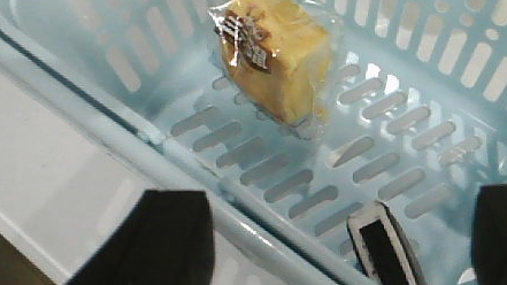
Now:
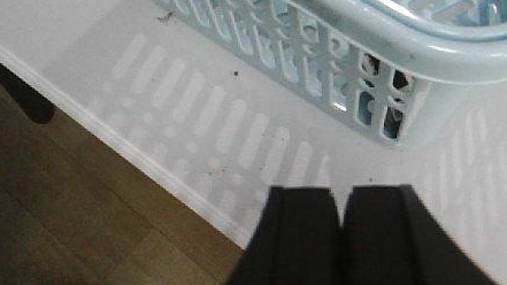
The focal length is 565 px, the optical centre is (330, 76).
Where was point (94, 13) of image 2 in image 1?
[80, 155]
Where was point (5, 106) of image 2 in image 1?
hidden
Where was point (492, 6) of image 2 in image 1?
[501, 145]
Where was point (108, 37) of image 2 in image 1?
[93, 184]
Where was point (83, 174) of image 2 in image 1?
hidden
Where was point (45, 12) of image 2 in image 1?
[28, 155]
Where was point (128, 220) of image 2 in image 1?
hidden
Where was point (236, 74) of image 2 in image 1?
hidden
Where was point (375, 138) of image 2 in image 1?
out of view
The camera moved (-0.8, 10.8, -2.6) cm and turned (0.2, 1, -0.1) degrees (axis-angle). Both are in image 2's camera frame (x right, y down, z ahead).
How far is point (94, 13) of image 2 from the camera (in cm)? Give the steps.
In image 1: (80, 155)
Lens distortion: small
Without the rotation = (80, 155) rotated by (-0.2, -1, 0.1) degrees = (68, 157)
Disparity in y = 157 - 13 = 144 px
Pixels from centre = 157 - 76 = 81 px
Depth = (focal length × move down - pixels from centre × move ahead) / disparity = (565 × 10.8 - 81 × (-2.6)) / 144 = (6102 - (-210.6)) / 144 = 6312.6 / 144 = 43.8 cm
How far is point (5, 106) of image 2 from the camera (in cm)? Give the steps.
In image 1: hidden, so can't triangulate
Depth ≈ 127.4 cm
